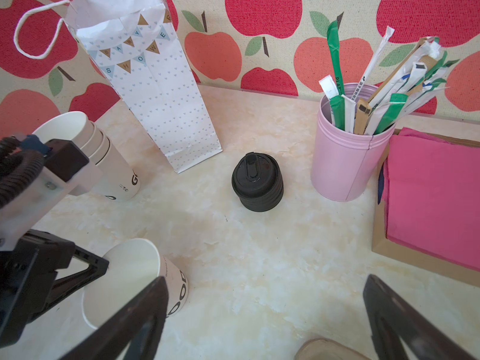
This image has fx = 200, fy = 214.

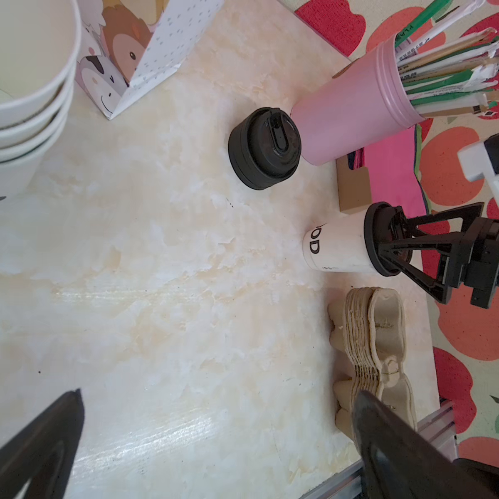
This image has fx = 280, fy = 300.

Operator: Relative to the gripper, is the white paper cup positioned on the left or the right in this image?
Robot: right
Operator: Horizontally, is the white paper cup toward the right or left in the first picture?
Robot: left
